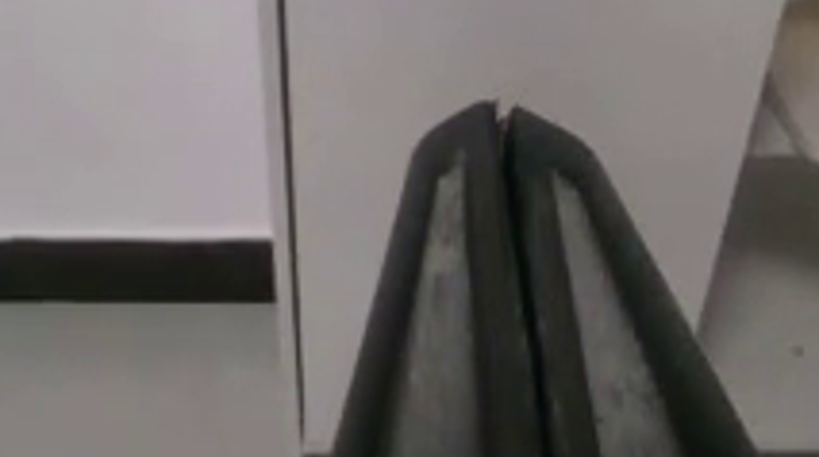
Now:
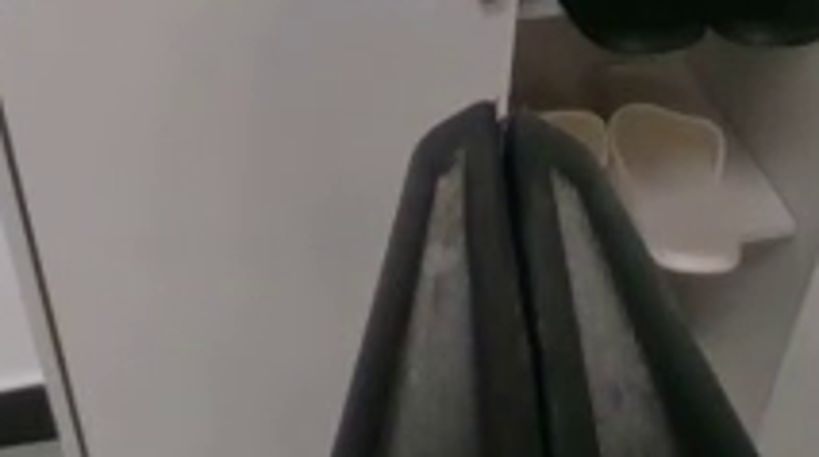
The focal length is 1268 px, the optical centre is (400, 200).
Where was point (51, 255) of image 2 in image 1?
[308, 9]
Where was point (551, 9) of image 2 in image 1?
out of view
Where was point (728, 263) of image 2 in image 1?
out of view
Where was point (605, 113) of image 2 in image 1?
out of view
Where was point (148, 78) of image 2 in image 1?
out of view
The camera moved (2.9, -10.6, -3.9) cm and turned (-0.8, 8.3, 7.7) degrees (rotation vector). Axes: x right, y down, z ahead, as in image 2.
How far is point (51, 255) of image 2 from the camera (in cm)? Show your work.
Same point in image 1: (308, 9)
Lens distortion: small
Corrected for the turn = (308, 9) rotated by (0.8, -8.3, -7.7) degrees = (93, 13)
Disparity in y = 13 − 255 = -242 px
Pixels from centre = 13 − 200 = -187 px
Depth = (focal length × move down − pixels from centre × move ahead) ÷ disparity = (1268 × (-10.6) − (-187) × (-3.9)) ÷ (-242) = (-13440.8 − 729.3) ÷ (-242) = -14170.1 ÷ (-242) = 58.6 cm
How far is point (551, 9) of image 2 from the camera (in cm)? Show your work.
Same point in image 1: out of view, so can't triangulate
Depth by eye ≈ 64.3 cm
